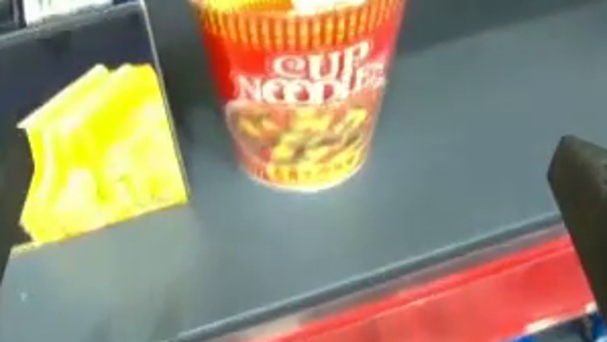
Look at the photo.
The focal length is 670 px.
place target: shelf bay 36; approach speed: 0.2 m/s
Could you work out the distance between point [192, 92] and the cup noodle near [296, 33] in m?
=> 0.135 metres
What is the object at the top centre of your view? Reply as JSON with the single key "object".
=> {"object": "cup of instant noodles"}
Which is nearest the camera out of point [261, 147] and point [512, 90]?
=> Point [261, 147]
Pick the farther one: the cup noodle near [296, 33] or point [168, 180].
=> Point [168, 180]
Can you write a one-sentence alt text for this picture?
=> A red and white Cup Noodles container stands on a dark grey shelf with a red front strip, near a bright yellow item on the left.
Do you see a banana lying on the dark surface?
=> No, there is no banana on the dark surface.
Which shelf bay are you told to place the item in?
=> Shelf bay 36
